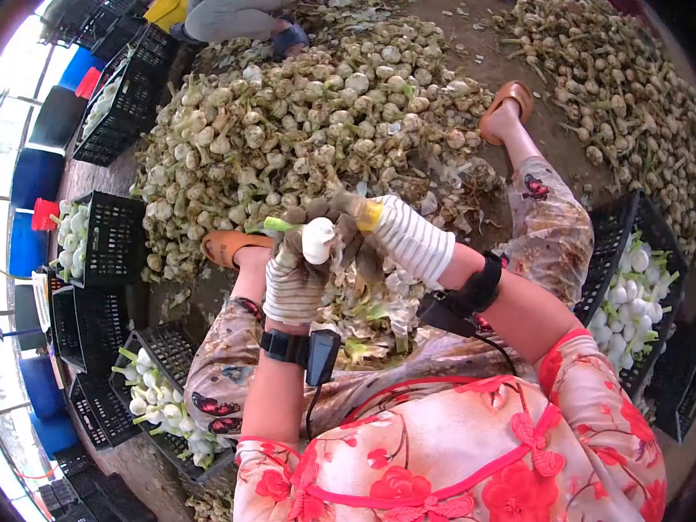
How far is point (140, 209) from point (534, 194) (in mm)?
1108

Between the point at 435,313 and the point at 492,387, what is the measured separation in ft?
0.328

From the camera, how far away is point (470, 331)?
276mm

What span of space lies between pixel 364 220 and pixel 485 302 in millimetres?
148

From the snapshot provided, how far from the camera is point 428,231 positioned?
0.237 meters

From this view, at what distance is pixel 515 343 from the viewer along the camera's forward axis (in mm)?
254

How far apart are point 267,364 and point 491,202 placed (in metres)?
0.626

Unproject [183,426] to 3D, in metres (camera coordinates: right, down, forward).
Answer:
(-0.437, 0.430, 0.506)

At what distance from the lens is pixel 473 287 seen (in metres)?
0.242

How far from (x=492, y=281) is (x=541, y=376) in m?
0.130

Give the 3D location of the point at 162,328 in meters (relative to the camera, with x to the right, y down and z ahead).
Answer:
(-0.558, 0.196, 0.645)

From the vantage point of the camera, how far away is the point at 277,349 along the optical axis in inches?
11.92

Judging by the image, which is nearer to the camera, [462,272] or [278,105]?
[462,272]

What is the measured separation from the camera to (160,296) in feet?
2.549

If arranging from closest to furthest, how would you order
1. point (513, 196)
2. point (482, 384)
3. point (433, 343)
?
point (482, 384), point (433, 343), point (513, 196)

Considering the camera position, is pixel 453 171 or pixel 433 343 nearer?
pixel 433 343

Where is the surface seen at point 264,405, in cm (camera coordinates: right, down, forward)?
(-10.3, 17.6, 28.3)

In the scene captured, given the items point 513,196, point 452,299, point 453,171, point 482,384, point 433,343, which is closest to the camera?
point 482,384

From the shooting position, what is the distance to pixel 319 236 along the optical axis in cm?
26.8

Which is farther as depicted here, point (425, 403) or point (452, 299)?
point (452, 299)

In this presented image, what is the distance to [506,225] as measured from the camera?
602mm

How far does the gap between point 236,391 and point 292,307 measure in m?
0.232

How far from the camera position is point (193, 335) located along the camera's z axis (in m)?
0.724
